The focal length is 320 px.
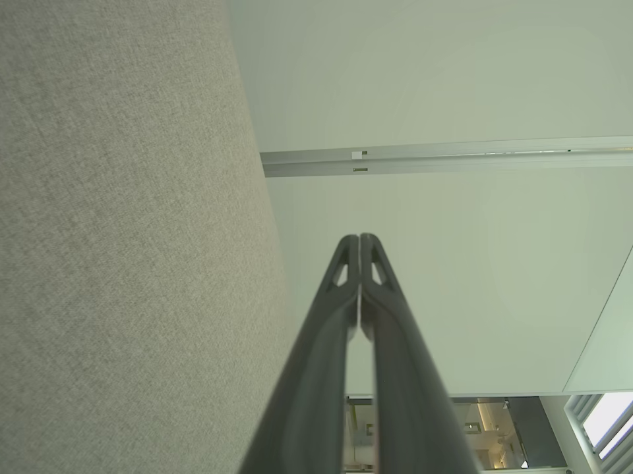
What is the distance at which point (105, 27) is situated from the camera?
0.594 ft

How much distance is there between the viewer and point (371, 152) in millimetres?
756

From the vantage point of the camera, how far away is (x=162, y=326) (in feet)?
0.756

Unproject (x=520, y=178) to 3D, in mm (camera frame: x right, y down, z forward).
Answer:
(499, -145, 731)

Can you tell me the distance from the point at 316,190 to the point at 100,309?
0.684m

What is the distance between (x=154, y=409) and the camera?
0.223 meters

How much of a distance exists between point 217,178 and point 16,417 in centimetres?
21.5

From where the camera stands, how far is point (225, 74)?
0.332 m

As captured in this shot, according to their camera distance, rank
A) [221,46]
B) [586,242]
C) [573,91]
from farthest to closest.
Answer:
[586,242]
[573,91]
[221,46]

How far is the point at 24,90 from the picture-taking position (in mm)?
142

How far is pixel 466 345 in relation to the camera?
107.5 cm

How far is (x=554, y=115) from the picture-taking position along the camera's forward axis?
0.646 m

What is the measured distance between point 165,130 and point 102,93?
0.176 ft

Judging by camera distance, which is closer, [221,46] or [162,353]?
[162,353]

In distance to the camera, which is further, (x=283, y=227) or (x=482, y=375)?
(x=482, y=375)

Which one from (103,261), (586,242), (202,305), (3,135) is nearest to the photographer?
(3,135)

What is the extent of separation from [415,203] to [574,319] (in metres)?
0.691

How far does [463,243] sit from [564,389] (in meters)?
0.822

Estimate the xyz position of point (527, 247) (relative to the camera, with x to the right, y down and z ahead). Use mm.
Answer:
(584, 29, 833)

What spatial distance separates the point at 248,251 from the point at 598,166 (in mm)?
816

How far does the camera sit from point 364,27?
0.606 metres

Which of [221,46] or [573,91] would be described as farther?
[573,91]

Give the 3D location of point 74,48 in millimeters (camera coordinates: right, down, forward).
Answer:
(-122, -95, 164)
